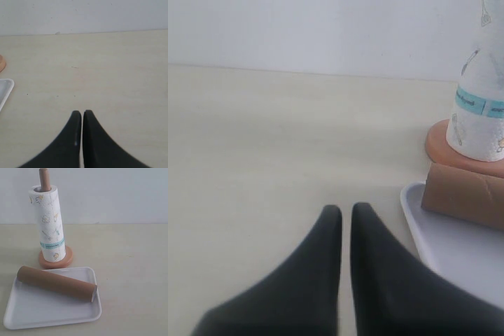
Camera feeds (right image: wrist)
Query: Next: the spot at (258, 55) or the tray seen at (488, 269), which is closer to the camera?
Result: In this photo, of the spot at (258, 55) and the tray seen at (488, 269), the one closer to the camera is the tray seen at (488, 269).
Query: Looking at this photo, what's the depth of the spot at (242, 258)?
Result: The distance from the camera to the spot at (242, 258) is 0.32 m.
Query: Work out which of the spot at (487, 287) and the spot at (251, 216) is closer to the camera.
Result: Comparing how far the spot at (487, 287) and the spot at (251, 216) are from the camera, the nearer is the spot at (487, 287).
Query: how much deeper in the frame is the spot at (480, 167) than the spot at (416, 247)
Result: Along the viewing axis, the spot at (480, 167) lies beyond the spot at (416, 247) by 0.08 m.
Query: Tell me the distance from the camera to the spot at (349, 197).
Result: Measured from the camera, the spot at (349, 197) is 0.39 m away.
